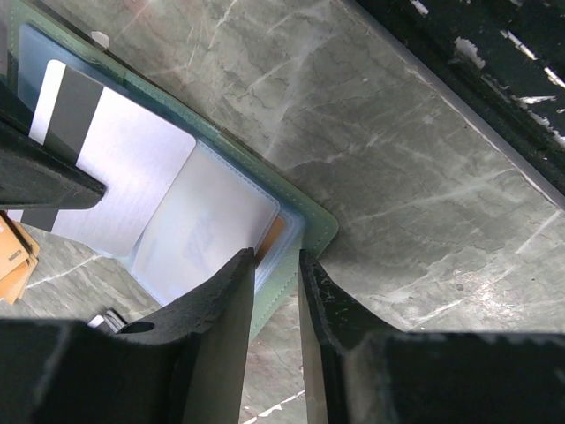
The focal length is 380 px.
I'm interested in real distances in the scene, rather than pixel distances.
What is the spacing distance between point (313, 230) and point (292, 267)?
0.83 inches

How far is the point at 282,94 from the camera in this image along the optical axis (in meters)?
0.130

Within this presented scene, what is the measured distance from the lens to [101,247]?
18.4cm

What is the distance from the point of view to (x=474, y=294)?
0.422 ft

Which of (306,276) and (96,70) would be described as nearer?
(306,276)

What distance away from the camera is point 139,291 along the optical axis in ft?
0.728

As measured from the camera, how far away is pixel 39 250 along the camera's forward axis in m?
0.257

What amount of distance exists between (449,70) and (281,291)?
0.108 m

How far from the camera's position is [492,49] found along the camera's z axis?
3.83 inches

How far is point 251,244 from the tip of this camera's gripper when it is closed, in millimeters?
14

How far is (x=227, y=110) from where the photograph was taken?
0.143m

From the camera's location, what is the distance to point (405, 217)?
0.422 feet

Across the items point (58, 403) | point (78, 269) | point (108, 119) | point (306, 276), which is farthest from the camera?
point (78, 269)

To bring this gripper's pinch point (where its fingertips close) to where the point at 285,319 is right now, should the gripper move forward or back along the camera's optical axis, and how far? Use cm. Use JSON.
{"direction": "forward", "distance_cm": 2.7}

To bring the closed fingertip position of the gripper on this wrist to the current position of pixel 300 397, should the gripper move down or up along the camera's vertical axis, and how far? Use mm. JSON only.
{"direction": "down", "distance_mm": 78}

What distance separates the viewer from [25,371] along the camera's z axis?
1.25 inches

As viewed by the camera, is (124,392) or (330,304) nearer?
(124,392)

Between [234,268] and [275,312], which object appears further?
[275,312]

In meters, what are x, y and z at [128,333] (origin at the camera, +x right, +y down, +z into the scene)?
(-0.029, 0.023, 0.071)

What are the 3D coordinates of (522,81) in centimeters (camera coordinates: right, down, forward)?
(6.3, -3.4, 9.7)

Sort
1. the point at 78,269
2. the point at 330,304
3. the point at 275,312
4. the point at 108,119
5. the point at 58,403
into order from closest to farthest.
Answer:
the point at 58,403, the point at 330,304, the point at 108,119, the point at 275,312, the point at 78,269

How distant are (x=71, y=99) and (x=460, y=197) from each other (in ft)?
0.445

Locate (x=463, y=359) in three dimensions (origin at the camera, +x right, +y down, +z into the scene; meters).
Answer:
(0.015, 0.012, 0.032)

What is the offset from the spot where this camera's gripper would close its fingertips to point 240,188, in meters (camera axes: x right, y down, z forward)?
(-0.014, -0.027, 0.001)

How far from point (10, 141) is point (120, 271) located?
0.104 metres

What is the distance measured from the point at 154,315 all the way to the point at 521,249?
0.107m

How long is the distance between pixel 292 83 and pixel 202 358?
9.3 cm
